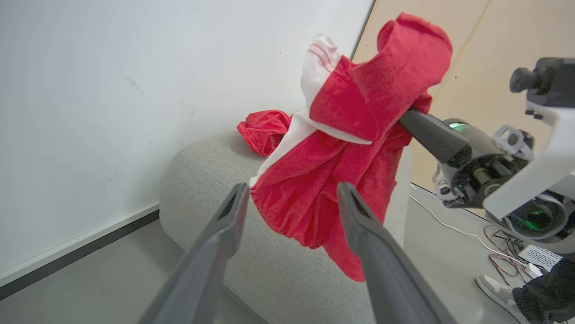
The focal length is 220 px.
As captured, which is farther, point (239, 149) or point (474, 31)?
point (474, 31)

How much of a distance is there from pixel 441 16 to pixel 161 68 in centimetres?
135.4

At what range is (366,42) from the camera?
1273mm

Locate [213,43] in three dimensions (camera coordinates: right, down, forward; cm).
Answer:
(-20.3, -34.9, 58.9)

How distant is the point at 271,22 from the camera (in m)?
0.734

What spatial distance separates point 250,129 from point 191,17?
0.984 feet

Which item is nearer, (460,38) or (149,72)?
(149,72)

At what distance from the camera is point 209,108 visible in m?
0.690

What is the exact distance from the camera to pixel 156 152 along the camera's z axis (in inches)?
23.61

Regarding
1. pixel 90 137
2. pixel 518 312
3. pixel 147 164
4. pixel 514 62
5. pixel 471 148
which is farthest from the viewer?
pixel 514 62

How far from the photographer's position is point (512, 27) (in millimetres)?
938

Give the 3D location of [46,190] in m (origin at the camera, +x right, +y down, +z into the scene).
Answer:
(-0.483, 0.038, 0.416)

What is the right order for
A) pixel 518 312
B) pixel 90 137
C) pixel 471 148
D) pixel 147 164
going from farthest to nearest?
1. pixel 518 312
2. pixel 147 164
3. pixel 90 137
4. pixel 471 148

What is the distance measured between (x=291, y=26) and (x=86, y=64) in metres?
0.689

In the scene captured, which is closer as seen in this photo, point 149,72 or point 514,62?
point 149,72

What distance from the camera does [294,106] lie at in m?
1.194

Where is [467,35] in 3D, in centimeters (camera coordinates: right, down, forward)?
(89.8, -68.1, 104.7)

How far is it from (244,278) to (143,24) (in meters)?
0.557

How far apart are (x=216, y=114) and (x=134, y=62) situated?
295mm

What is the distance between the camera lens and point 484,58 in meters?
1.039

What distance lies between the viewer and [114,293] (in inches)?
19.83

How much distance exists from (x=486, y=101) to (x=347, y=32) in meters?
0.849

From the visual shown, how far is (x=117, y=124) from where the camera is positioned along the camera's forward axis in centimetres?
47.9
